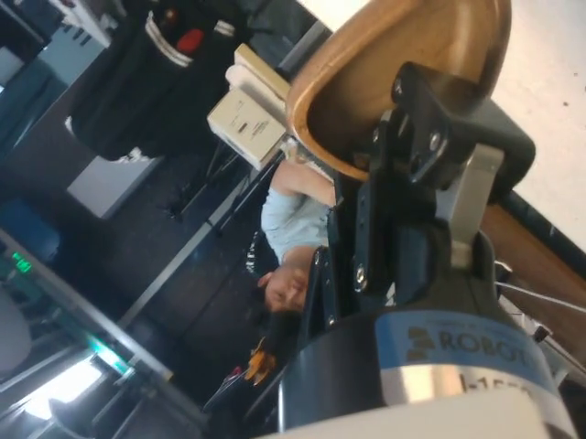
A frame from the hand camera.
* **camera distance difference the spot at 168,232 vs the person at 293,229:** 8.6 feet
